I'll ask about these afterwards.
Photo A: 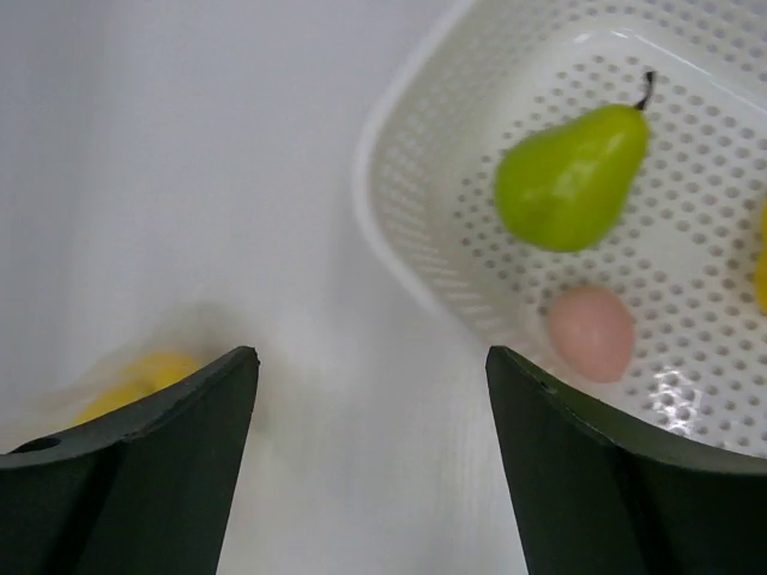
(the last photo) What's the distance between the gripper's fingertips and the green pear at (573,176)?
17.0 cm

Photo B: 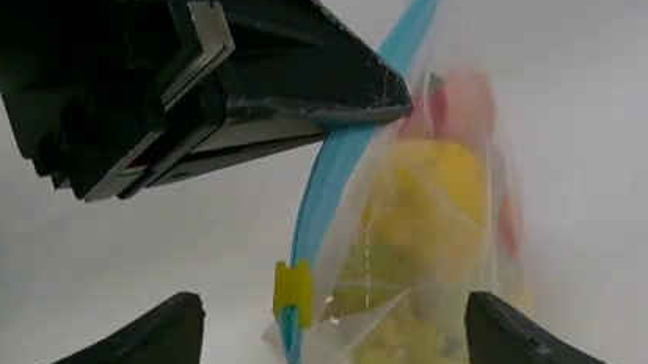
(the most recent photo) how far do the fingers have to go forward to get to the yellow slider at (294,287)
1.7 cm

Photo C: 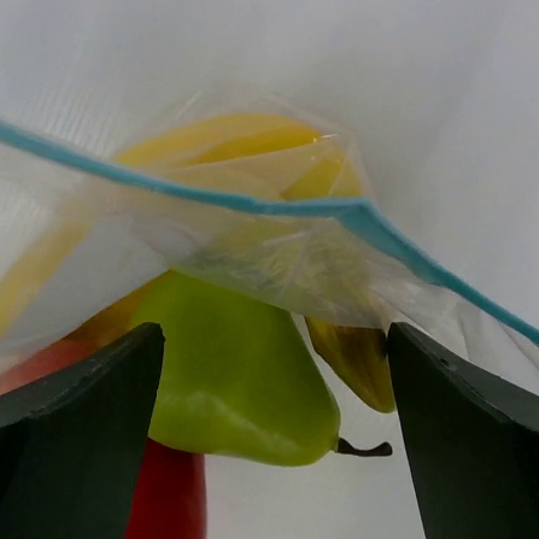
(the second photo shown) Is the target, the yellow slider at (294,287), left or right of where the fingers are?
left

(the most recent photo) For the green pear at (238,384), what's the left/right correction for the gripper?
1.3 cm to the left

